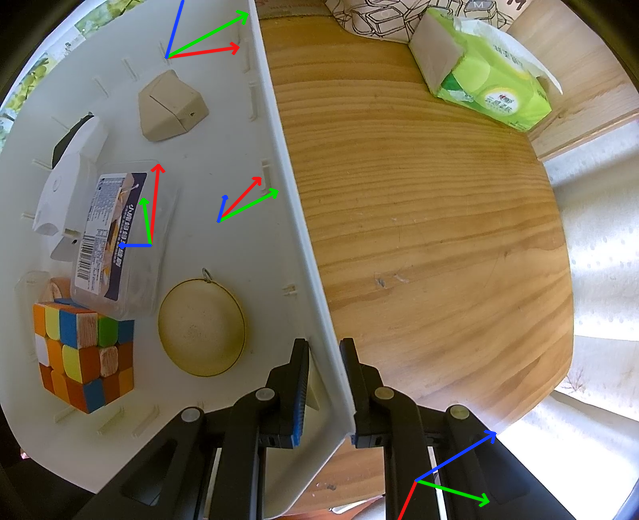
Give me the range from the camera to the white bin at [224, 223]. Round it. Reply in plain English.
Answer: The image puts the white bin at [224, 223] at a depth of 16 centimeters.
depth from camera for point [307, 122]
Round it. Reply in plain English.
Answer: The z-distance from the camera to point [307, 122] is 18 centimeters.
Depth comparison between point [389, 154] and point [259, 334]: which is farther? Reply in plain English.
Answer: Given point [389, 154] and point [259, 334], the farther one from the lens is point [389, 154].
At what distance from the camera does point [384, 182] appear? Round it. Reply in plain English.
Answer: The depth of point [384, 182] is 19 centimeters.
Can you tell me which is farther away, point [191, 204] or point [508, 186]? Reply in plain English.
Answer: Of point [191, 204] and point [508, 186], the more remote from the camera is point [508, 186].
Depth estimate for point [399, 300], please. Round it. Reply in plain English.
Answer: Judging by eye, point [399, 300] is 19 centimeters from the camera.
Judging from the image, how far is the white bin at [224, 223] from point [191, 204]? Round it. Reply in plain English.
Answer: Measured point to point, the white bin at [224, 223] and point [191, 204] are 4 centimeters apart.
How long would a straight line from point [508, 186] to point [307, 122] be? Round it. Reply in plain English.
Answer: The Euclidean distance from point [508, 186] to point [307, 122] measures 23 centimeters.
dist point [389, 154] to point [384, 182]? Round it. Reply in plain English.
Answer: Going straight from point [389, 154] to point [384, 182] covers 3 centimeters.
